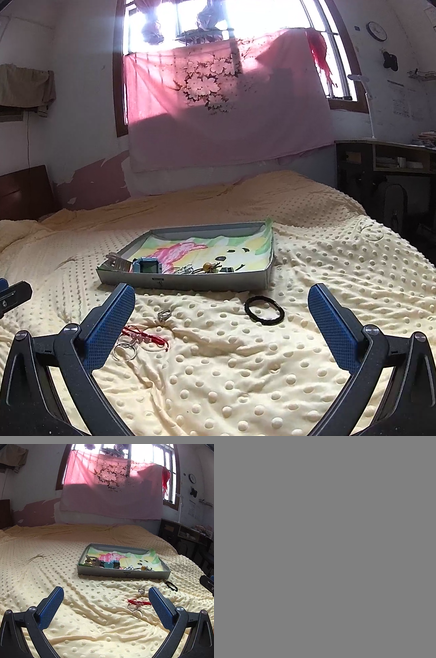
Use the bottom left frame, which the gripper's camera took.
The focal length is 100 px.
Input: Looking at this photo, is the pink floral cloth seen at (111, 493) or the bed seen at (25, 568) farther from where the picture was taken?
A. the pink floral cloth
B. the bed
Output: A.
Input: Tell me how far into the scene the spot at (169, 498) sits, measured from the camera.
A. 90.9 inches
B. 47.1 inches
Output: B.
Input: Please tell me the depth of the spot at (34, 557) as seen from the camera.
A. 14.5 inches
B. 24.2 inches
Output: A.
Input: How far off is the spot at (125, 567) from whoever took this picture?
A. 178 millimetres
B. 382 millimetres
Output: B.
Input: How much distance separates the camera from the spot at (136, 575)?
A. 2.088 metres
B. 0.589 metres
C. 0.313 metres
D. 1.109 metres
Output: C.
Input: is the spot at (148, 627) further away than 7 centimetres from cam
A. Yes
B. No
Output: A.
